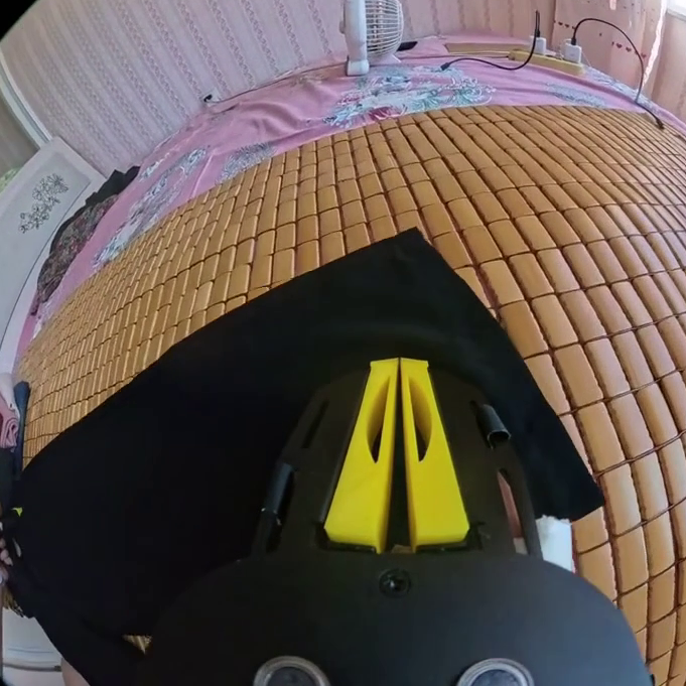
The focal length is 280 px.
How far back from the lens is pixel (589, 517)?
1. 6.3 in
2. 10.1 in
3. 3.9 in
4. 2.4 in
3.
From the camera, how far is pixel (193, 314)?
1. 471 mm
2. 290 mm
2.
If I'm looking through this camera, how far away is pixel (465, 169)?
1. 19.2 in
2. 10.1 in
2.
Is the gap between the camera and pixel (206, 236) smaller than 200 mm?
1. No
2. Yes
1.
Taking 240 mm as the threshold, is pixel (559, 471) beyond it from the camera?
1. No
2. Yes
1.
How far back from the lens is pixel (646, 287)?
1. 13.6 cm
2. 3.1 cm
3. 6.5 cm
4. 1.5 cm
1.
